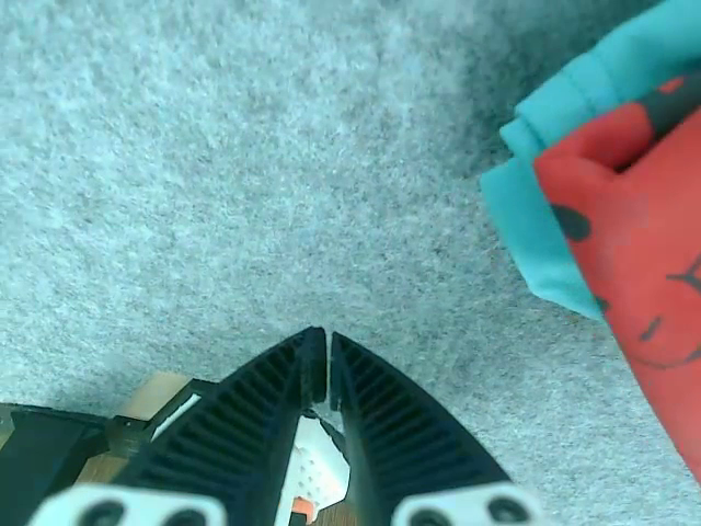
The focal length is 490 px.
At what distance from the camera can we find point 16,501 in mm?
247

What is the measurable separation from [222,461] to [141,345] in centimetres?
16.7

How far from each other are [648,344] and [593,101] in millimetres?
56

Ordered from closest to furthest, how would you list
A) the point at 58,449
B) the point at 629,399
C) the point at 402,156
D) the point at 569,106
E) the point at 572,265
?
1. the point at 569,106
2. the point at 572,265
3. the point at 402,156
4. the point at 629,399
5. the point at 58,449

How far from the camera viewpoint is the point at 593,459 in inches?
9.69

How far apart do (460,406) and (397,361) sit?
40 millimetres

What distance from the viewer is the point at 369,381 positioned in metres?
0.11

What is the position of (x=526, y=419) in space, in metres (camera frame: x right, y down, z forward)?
(0.077, 0.072, 0.230)

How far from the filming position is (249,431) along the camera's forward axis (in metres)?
0.09

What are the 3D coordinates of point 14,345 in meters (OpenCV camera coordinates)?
(-0.172, 0.041, 0.245)

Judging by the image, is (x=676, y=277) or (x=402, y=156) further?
(x=402, y=156)

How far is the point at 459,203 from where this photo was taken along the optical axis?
163mm

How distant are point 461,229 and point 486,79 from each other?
5.1cm

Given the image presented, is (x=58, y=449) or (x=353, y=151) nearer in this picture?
(x=353, y=151)

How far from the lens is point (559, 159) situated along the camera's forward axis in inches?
3.86

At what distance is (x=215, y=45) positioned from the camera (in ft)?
0.46

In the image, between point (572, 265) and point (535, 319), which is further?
point (535, 319)

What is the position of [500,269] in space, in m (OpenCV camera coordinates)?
(0.050, 0.002, 0.178)

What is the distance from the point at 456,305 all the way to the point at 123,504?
0.14 meters

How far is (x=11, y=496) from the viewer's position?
248mm

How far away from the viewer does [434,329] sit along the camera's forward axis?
203 mm

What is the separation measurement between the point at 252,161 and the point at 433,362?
115mm

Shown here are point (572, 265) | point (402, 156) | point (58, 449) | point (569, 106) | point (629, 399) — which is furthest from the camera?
point (58, 449)
